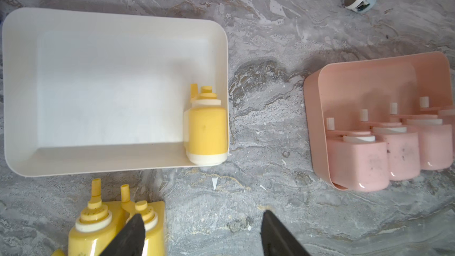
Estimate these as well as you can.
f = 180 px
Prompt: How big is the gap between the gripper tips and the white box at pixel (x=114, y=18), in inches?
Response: 9.5 inches

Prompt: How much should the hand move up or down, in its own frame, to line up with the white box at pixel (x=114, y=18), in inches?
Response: up: 3.6 inches

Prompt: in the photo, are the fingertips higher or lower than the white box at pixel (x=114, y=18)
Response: lower

